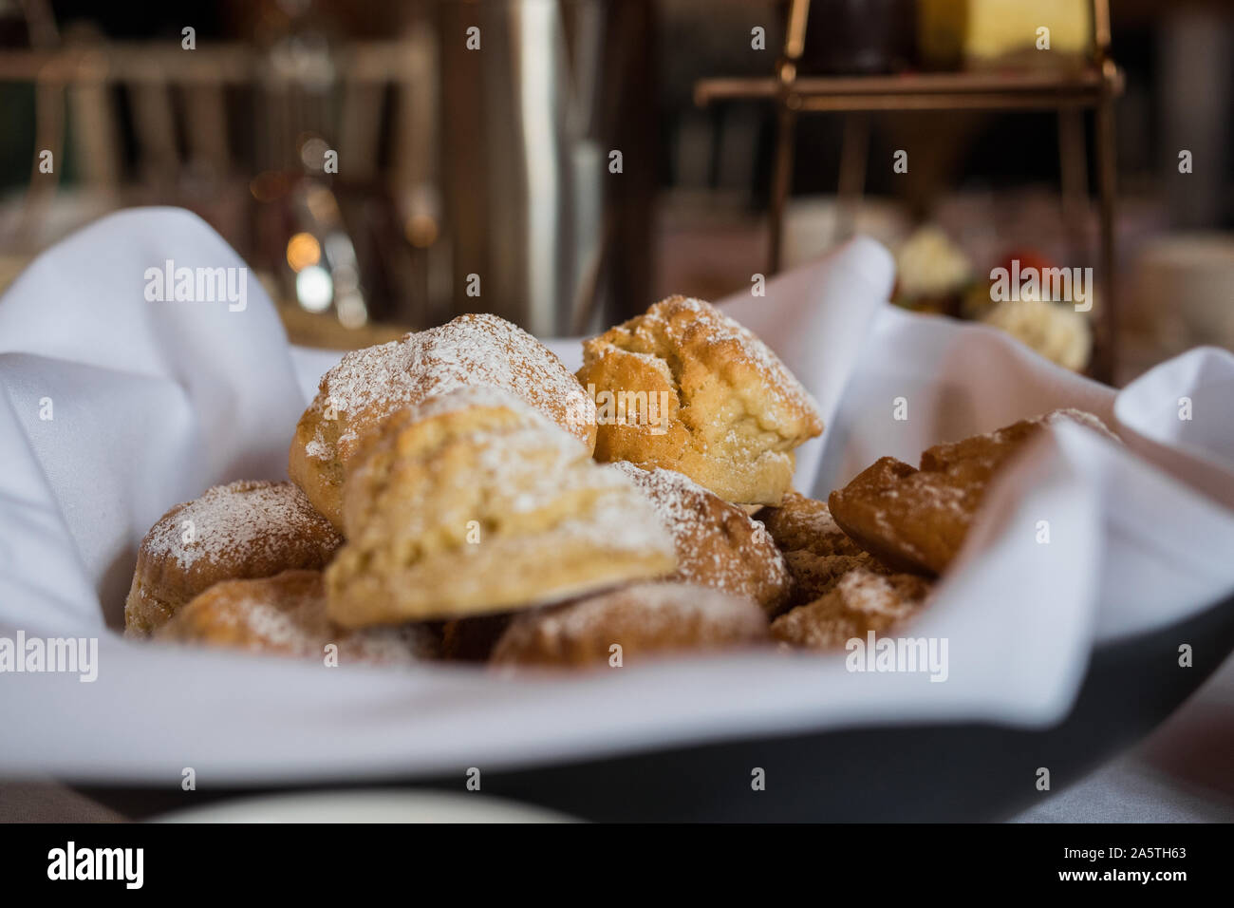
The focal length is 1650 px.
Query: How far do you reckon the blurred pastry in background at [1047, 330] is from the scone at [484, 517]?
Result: 37.4 cm
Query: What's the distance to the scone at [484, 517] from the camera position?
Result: 31.9 cm
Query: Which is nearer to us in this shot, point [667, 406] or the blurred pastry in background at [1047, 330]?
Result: Point [667, 406]
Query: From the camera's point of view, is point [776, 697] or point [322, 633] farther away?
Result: Point [322, 633]
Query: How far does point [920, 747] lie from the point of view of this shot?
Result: 28.9 cm
